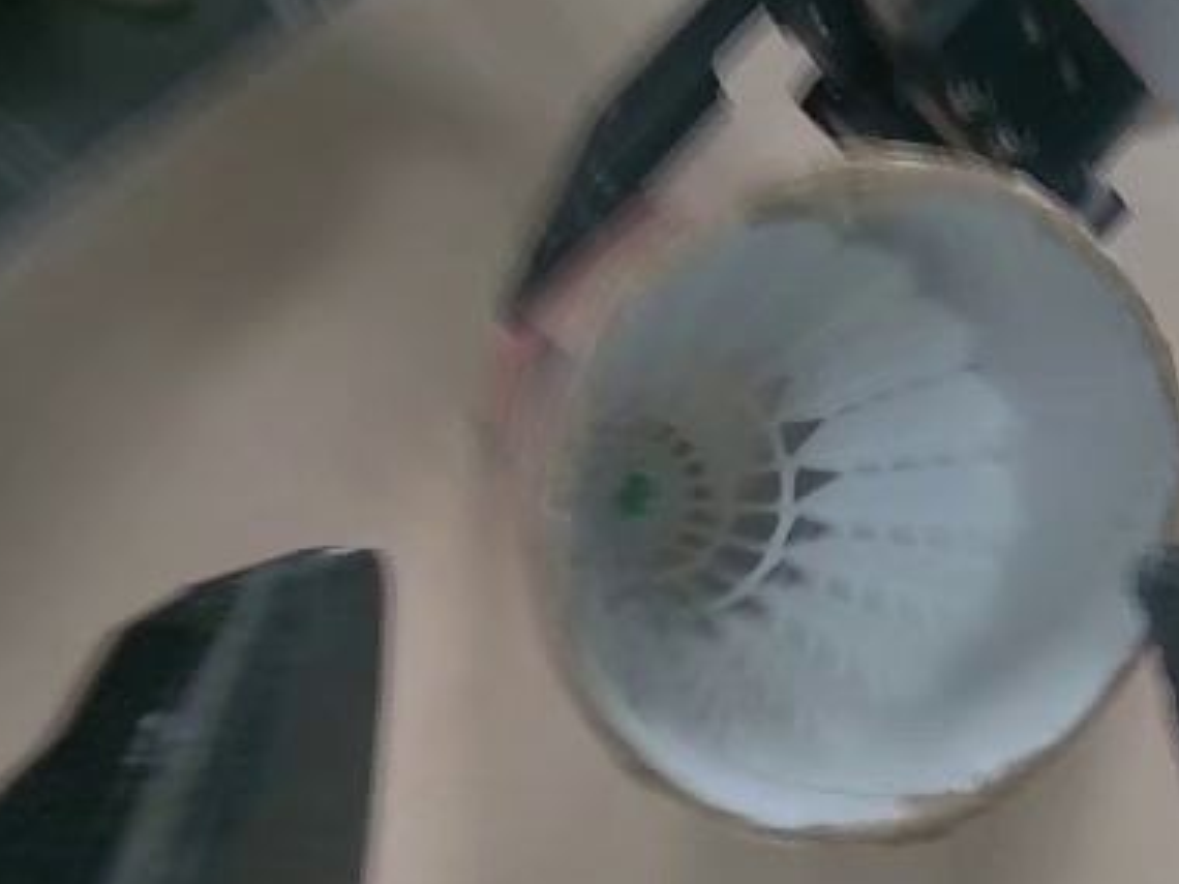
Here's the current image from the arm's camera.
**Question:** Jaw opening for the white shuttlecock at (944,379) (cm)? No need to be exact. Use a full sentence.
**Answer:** The white shuttlecock at (944,379) is roughly 7 centimeters across.

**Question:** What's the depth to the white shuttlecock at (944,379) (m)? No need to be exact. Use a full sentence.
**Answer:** The depth of the white shuttlecock at (944,379) is 0.15 meters.

